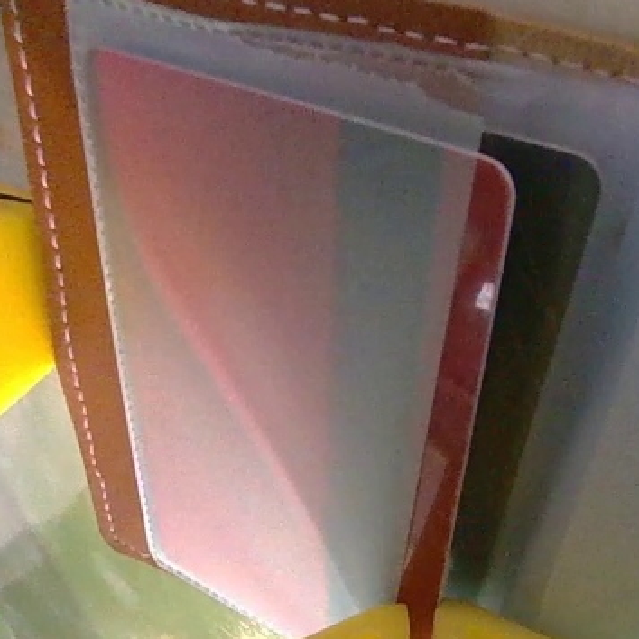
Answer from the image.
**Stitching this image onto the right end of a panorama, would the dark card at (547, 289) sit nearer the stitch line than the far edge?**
no

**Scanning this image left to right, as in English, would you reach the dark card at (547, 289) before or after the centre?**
after

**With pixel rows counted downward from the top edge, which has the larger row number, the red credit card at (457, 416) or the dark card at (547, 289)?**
the red credit card

